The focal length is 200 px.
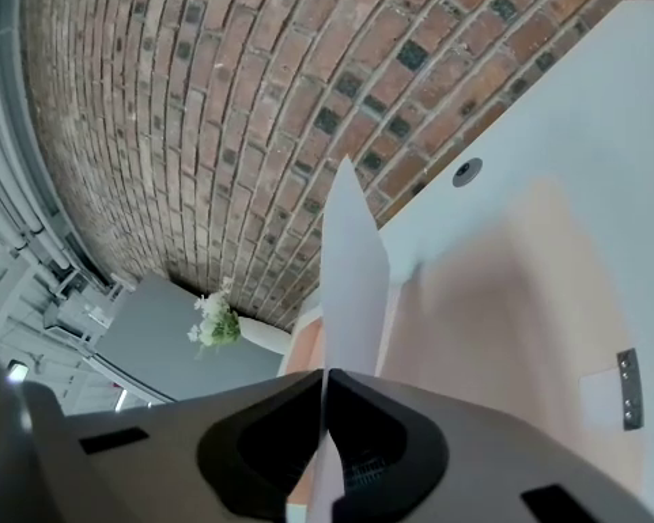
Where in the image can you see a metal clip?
[627, 390]

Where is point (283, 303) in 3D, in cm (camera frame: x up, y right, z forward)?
(-19.4, -20.2, 93.6)

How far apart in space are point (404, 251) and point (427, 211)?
0.09m

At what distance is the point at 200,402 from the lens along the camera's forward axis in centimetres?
6.1

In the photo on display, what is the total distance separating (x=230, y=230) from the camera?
64.8 centimetres

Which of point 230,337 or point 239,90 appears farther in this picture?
point 230,337

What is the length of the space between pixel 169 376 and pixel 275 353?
0.52m

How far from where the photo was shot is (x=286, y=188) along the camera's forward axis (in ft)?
1.61

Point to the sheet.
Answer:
[351, 271]

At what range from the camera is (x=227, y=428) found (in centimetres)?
5.1

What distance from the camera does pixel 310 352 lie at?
0.44 meters

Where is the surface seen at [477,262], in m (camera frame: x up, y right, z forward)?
(0.000, 0.165, 0.197)

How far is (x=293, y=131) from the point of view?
0.39m

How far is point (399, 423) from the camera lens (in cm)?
5.7

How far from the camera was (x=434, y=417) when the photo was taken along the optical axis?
0.185 feet

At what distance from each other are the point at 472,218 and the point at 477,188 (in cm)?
5.5

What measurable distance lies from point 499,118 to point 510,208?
0.22 metres

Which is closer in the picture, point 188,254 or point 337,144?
point 337,144

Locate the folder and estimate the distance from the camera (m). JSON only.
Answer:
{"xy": [509, 311], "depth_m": 0.139}

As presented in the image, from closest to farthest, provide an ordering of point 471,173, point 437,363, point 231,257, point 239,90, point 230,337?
1. point 437,363
2. point 471,173
3. point 239,90
4. point 230,337
5. point 231,257
